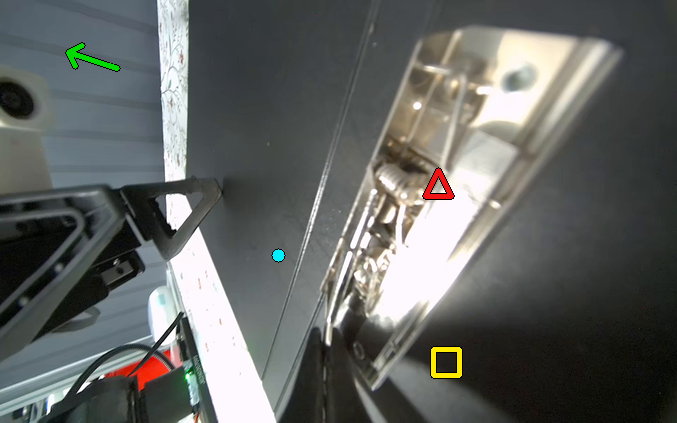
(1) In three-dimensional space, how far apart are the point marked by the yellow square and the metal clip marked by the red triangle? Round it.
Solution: Just about 0.04 metres.
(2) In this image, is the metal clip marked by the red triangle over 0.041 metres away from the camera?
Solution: Yep.
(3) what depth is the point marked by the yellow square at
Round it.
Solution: Somewhere near 0.06 metres.
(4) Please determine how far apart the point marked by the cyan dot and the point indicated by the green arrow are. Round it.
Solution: About 0.48 metres, straight-line.
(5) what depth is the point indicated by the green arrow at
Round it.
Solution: The point indicated by the green arrow sits about 0.35 metres away.
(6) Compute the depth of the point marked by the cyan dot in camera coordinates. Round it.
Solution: Approximately 0.13 metres.
